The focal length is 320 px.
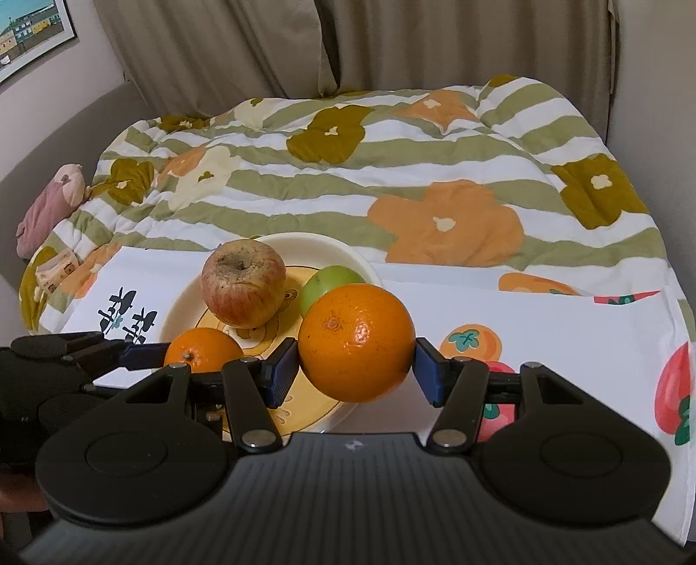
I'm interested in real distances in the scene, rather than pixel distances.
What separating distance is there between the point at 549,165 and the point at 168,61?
1622 mm

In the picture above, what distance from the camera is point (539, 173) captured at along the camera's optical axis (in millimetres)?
560

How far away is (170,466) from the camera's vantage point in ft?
0.141

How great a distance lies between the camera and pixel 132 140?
1.070 meters

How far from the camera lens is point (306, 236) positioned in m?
0.290

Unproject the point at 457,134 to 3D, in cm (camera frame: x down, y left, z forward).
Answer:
(-31.4, -24.7, 68.6)

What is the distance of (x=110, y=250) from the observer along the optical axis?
79.7cm

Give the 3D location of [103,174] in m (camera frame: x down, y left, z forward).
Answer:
(-0.384, 1.010, 0.989)

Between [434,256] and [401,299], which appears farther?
[434,256]

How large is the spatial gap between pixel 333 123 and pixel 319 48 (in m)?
0.321

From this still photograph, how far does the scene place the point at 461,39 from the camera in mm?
881

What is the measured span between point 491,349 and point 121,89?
1833 mm

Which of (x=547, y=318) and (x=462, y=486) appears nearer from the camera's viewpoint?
(x=462, y=486)

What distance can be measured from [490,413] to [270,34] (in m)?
1.259

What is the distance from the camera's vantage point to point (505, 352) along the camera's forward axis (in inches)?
8.48

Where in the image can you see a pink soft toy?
(47, 208)

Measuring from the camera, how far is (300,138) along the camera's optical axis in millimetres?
883

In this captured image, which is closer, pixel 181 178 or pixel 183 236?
pixel 183 236
